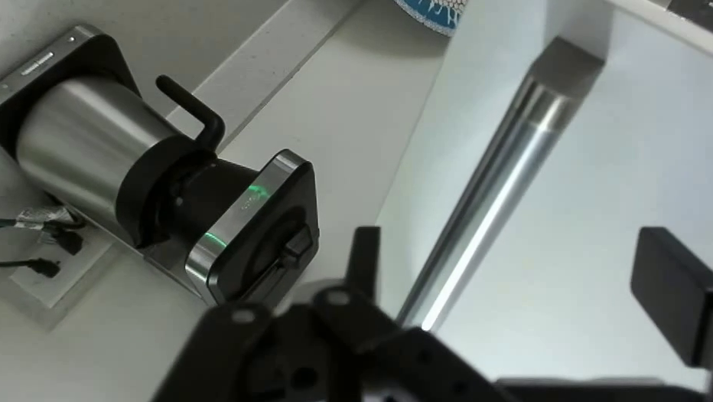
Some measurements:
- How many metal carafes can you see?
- You can see one metal carafe.
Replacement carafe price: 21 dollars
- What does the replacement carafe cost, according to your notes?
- 21 dollars
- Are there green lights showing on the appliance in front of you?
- Yes, there are.
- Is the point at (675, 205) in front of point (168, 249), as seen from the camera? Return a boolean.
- true
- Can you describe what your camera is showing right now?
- A coffee maker with a brushed metal carafe sits on a pale counter, seen at a tilt, with black plugs and cords near the wall outlet. To the right is a white panel with a long shiny metal bar handle, and part of a blue patterned round item shows at the top. Dark gripper parts fill the bottom and right edges of the view.
